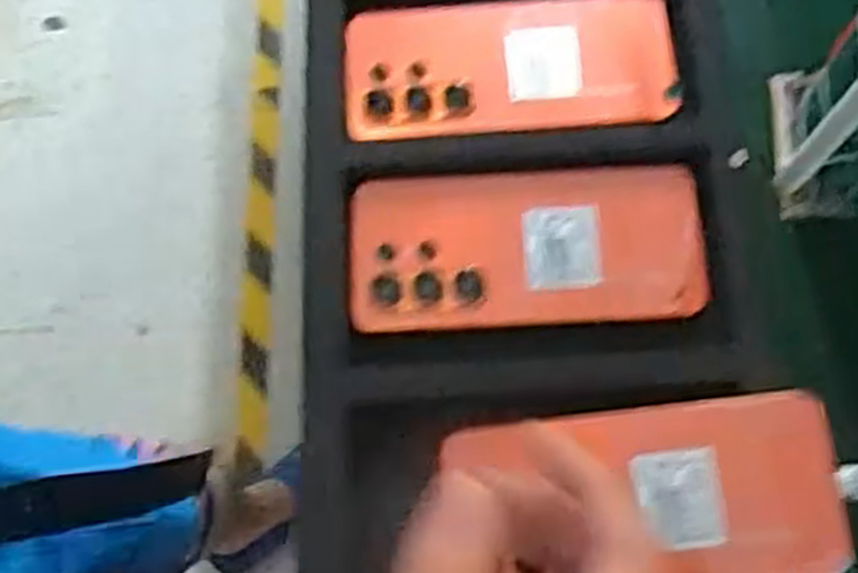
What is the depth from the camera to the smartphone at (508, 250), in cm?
50.6
